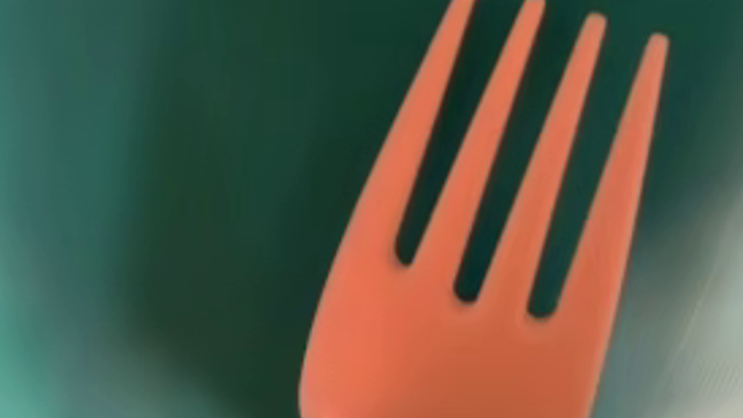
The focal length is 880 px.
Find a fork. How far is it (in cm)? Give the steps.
Pixel: (446, 386)
Edges: (320, 299), (598, 381)
Apparent span = √((598 - 320)² + (381 - 299)²) = 290 px
Real span ≈ 2.6 cm
Distance = focal length × real span / apparent span = 880 × 2.6 / 290 = 7.9 cm
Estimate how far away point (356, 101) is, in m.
0.080
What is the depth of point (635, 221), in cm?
8.4
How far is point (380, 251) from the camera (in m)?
0.079
